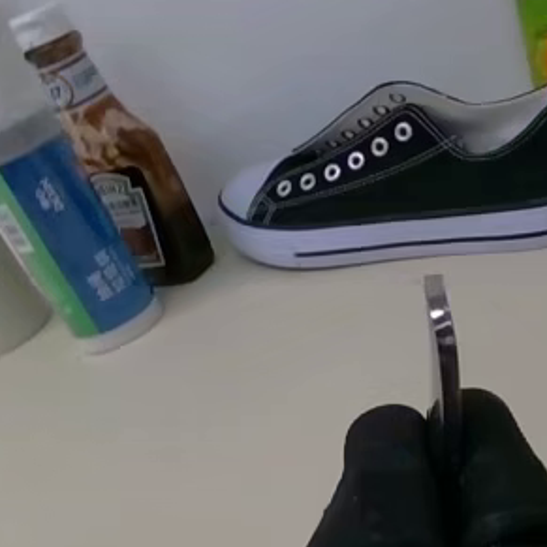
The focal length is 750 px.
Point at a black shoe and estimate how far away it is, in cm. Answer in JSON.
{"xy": [421, 173], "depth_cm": 43.7}
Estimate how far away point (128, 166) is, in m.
0.49
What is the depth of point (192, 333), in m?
0.47
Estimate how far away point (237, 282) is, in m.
0.51
